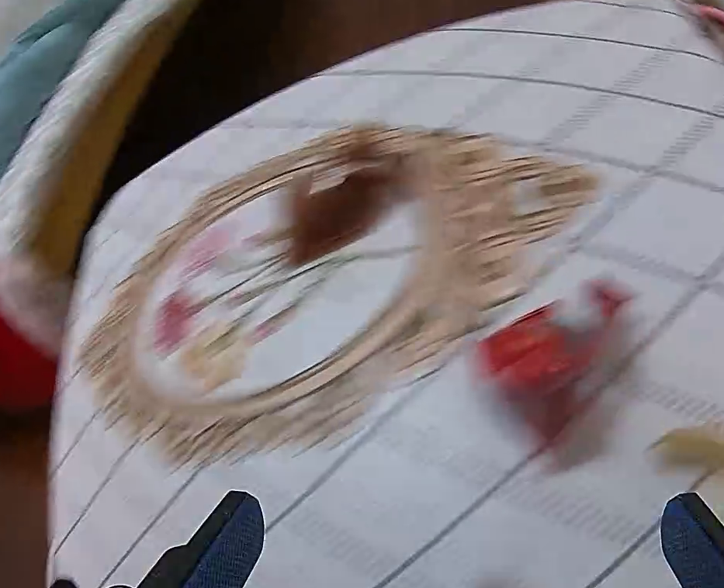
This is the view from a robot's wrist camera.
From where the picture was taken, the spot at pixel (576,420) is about 17 cm away.
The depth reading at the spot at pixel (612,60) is 24 cm.
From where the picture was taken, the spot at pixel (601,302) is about 18 cm away.
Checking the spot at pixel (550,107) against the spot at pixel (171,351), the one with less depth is the spot at pixel (550,107).
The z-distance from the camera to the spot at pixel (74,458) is 31 cm.
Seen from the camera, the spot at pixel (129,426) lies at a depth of 29 cm.
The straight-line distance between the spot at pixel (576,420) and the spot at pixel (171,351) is 24 cm.
